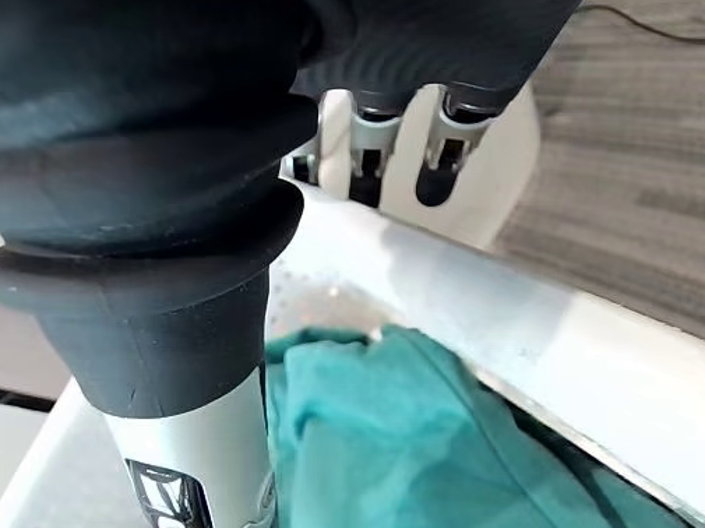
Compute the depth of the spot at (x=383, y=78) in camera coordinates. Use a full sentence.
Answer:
Along the camera's viewing axis, the spot at (x=383, y=78) is 90 mm out.
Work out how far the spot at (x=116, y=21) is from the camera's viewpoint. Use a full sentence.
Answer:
As far as I can tell, the spot at (x=116, y=21) is 39 mm from the camera.
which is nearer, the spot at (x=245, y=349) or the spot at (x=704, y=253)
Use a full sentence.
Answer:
Between the spot at (x=245, y=349) and the spot at (x=704, y=253), the one more in the foreground is the spot at (x=245, y=349).
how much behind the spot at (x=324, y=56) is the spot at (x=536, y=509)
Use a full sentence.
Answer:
Along the optical axis, the spot at (x=536, y=509) is offset behind the spot at (x=324, y=56) by 72 mm.
